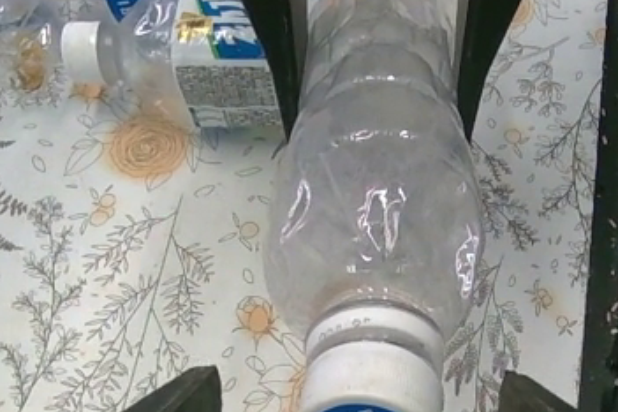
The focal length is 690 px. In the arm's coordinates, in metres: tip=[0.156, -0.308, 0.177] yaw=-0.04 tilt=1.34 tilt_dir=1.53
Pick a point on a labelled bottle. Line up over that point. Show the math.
Labelled bottle: pixel (187, 50)
Spot straight below the gripper: (360, 387)
Offset right in the image ~ -0.081 m
Offset up in the image ~ 0.194 m
Image right, in the arm's axes = (cos(yaw), sin(yaw)) = (cos(-0.04), sin(-0.04)) = (0.999, -0.040)
Image up, in the arm's axes = (-sin(yaw), cos(yaw)) = (0.040, 0.999)
Move = offset right * image right + offset up * image up = -0.081 * (0.999, -0.040) + 0.194 * (0.040, 0.999) = (-0.073, 0.197) m
Goal = tip + move = (0.156, -0.308) + (-0.073, 0.197) = (0.083, -0.111) m
Distance to move = sqrt((-0.073)**2 + 0.197**2) = 0.210 m
Lined up already (within 0.02 m)? 0.210 >= 0.02, so no
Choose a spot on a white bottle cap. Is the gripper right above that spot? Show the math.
White bottle cap: pixel (81, 34)
Spot straight below the gripper: (360, 387)
Offset right in the image ~ -0.139 m
Offset up in the image ~ 0.217 m
Image right, in the arm's axes = (cos(yaw), sin(yaw)) = (cos(-0.04), sin(-0.04)) = (0.999, -0.040)
Image up, in the arm's axes = (-sin(yaw), cos(yaw)) = (0.040, 0.999)
Move = offset right * image right + offset up * image up = -0.139 * (0.999, -0.040) + 0.217 * (0.040, 0.999) = (-0.130, 0.222) m
Goal = tip + move = (0.156, -0.308) + (-0.130, 0.222) = (0.026, -0.086) m
Distance to move = sqrt((-0.130)**2 + 0.222**2) = 0.257 m
Lined up (within 0.02 m)? 0.257 >= 0.02, so no
